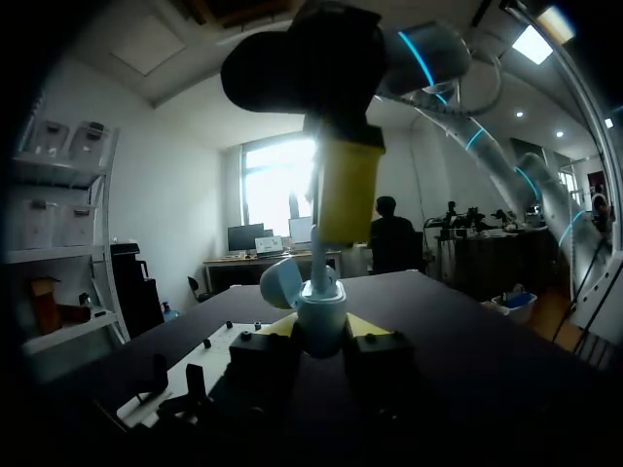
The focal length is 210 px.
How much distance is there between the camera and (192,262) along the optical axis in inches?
83.18

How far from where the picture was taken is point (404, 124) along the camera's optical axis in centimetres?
257.5

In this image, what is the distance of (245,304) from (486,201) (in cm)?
304.9

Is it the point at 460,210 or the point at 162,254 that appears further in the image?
the point at 460,210

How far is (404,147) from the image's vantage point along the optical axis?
267.0 centimetres

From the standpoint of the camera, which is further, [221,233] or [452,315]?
[221,233]

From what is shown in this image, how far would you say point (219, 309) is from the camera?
1.484ft

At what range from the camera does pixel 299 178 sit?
2891 millimetres

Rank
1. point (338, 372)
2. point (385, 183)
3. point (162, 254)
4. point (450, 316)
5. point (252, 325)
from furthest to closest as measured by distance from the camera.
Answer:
point (385, 183) > point (162, 254) > point (252, 325) > point (450, 316) > point (338, 372)

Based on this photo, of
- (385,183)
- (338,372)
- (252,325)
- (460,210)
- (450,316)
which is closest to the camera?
(338,372)

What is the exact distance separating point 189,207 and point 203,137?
3.616ft

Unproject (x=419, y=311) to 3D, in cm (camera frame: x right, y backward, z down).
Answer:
(18.1, -32.9, 13.6)

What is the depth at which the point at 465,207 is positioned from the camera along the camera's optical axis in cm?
219.6

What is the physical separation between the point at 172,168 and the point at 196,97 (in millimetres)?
863

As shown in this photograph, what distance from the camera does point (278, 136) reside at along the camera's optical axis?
288.2 centimetres

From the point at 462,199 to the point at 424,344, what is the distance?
8.890 ft

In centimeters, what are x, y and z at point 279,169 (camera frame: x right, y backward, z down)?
(-61.3, -291.4, -102.1)

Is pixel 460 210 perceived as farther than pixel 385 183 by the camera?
No

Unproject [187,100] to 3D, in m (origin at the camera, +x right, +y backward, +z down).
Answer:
(-1.452, -1.495, -1.494)

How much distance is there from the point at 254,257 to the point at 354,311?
2.116 m

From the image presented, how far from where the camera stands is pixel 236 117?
2111 mm

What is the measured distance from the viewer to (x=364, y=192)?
7.5 centimetres

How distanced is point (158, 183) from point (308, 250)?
1.960m
